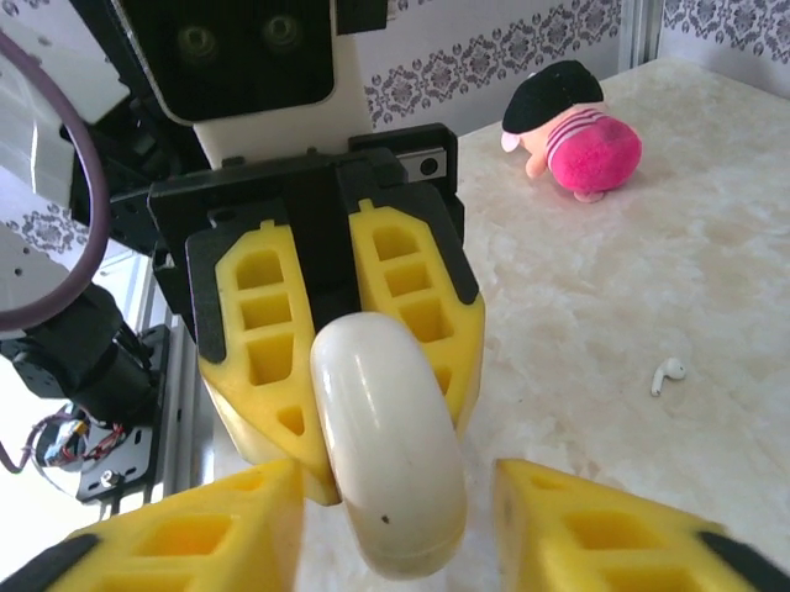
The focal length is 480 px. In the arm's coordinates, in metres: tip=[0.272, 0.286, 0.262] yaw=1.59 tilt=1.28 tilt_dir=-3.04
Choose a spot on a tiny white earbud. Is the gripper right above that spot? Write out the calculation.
Tiny white earbud: pixel (670, 369)
Spot straight below the gripper: (402, 479)
Gap right in the picture ~ 0.141 m
Gap up in the picture ~ 0.178 m
Picture right, in the arm's axes = (cos(yaw), sin(yaw)) = (cos(1.59), sin(1.59)) = (-0.019, 1.000)
Picture up, in the arm's axes = (-sin(yaw), cos(yaw)) = (-1.000, -0.019)
Move = gap right * picture right + gap up * picture up = 0.141 * (-0.019, 1.000) + 0.178 * (-1.000, -0.019) = (-0.181, 0.138) m
Goal = tip + move = (0.272, 0.286) + (-0.181, 0.138) = (0.091, 0.424) m
Distance to move = sqrt((-0.181)**2 + 0.138**2) = 0.228 m
Lined up (within 0.02 m)? 0.228 >= 0.02, so no
